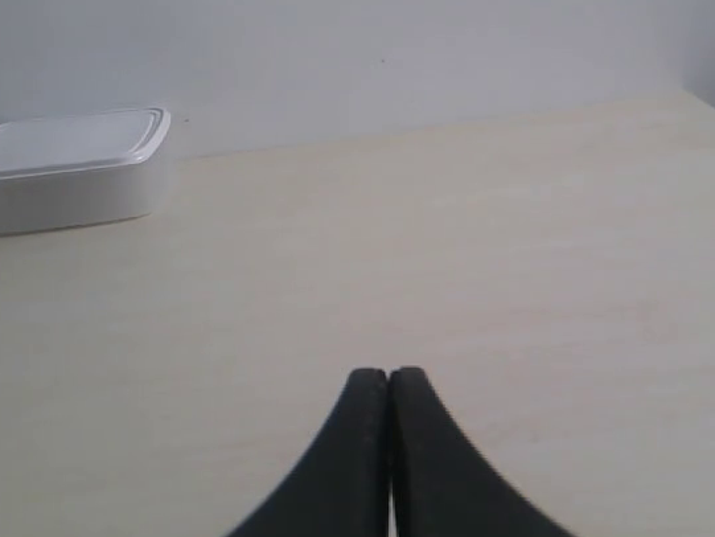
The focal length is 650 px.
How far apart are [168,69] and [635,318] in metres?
0.50

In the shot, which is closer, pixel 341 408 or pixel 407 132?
pixel 341 408

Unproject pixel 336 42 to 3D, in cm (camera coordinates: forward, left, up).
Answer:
(65.4, 2.2, 22.9)

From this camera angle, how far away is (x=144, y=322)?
464 mm

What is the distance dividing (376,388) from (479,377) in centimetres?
29.0

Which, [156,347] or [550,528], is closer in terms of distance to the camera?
[550,528]

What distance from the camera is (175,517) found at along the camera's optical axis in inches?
12.99

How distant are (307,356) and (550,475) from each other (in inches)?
6.38

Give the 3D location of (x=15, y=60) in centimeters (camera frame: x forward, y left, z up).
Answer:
(65.3, 33.9, 20.7)

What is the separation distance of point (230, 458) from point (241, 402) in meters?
0.04

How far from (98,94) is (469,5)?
391 millimetres

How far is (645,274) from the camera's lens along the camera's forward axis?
452 millimetres

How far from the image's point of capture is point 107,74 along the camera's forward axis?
666 mm

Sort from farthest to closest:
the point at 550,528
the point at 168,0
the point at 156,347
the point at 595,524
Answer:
the point at 168,0, the point at 156,347, the point at 595,524, the point at 550,528

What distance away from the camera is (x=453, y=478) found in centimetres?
8.1

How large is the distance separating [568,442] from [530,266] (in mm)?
161

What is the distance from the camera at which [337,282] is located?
18.85 inches

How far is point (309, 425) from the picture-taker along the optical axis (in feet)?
1.21

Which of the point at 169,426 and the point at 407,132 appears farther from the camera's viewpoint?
the point at 407,132

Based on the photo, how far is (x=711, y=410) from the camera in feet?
1.15

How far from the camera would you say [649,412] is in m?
0.35

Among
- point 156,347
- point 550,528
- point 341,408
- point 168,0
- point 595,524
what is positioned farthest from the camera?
point 168,0

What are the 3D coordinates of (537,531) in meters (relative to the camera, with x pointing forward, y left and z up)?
(0.070, -0.019, -0.027)
